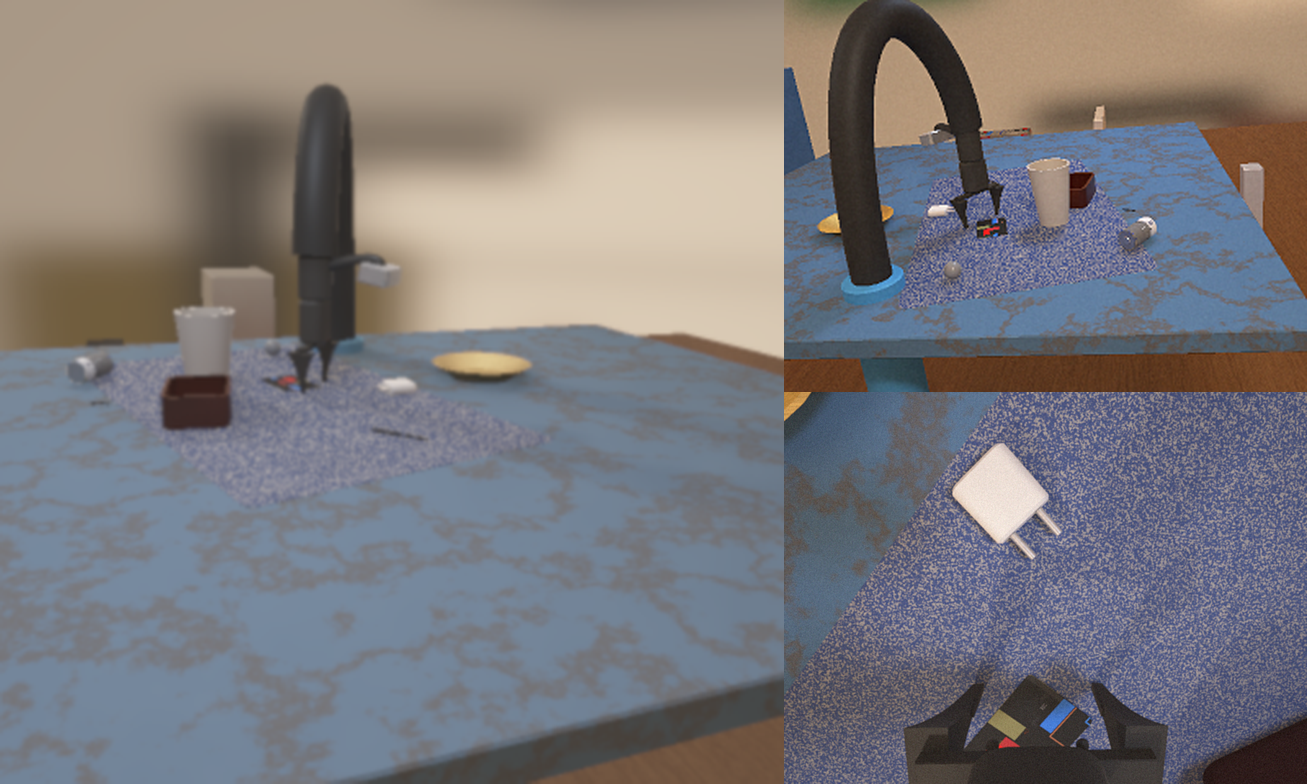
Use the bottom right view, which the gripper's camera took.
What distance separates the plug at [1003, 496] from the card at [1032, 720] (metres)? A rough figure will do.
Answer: 0.14m.
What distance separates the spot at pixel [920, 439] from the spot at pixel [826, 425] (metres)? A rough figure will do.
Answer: 0.05m.
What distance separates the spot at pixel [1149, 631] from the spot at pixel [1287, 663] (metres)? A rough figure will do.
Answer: 0.10m.
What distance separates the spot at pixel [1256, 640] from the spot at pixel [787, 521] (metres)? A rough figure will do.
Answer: 0.28m.
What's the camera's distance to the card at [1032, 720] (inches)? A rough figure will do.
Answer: 6in.
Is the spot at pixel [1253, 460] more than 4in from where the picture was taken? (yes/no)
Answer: Yes.
